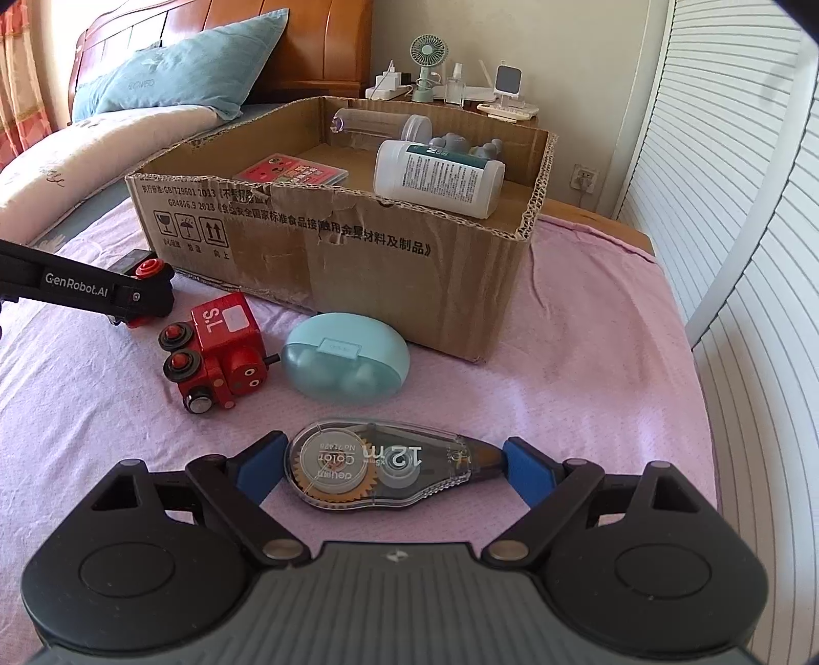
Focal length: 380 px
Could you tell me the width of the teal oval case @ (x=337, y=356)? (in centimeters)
5.8 cm

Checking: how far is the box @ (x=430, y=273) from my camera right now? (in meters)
0.159 m

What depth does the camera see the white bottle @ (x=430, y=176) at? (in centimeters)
23.5 cm

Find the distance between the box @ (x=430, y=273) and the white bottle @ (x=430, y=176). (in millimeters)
113 mm

